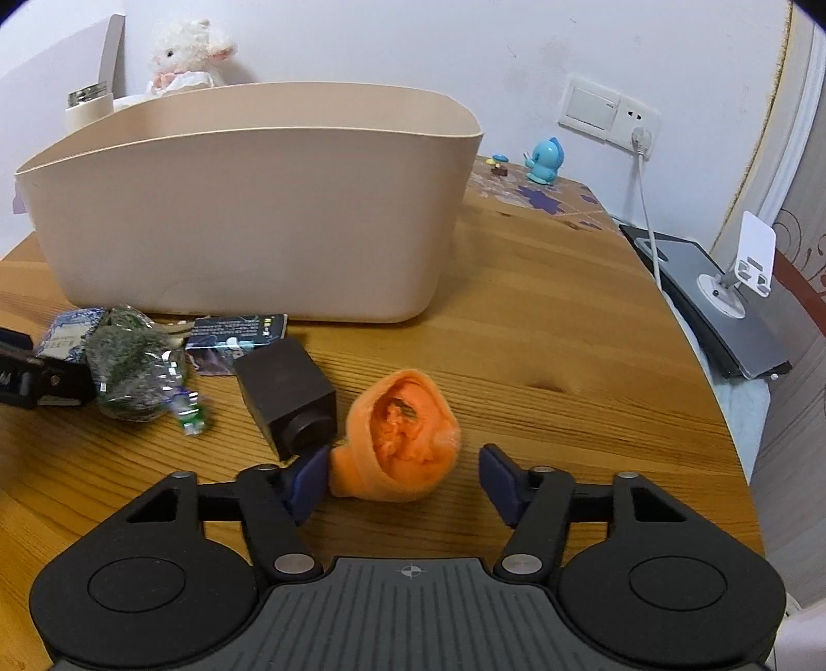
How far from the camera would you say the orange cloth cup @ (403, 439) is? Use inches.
5.3 inches.
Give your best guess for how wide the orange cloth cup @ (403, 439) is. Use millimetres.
43 millimetres.
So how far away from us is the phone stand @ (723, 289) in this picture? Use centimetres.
44.7 centimetres.
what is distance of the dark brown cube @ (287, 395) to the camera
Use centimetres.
15.0 centimetres.
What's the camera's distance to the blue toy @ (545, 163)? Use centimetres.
47.0 centimetres.
